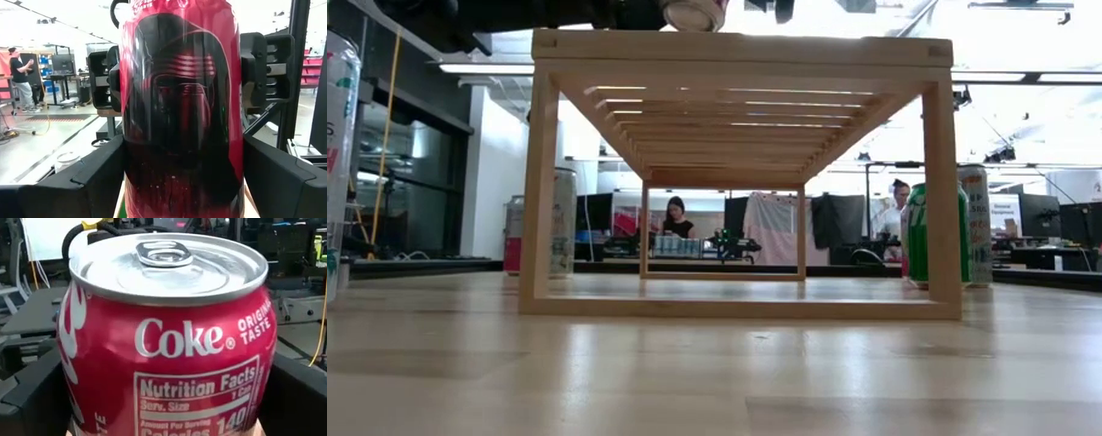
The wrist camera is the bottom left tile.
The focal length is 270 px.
The red Coke can @ [166, 347] within 3 cm of the fingers' ends?
[a] No [b] Yes
[a] No
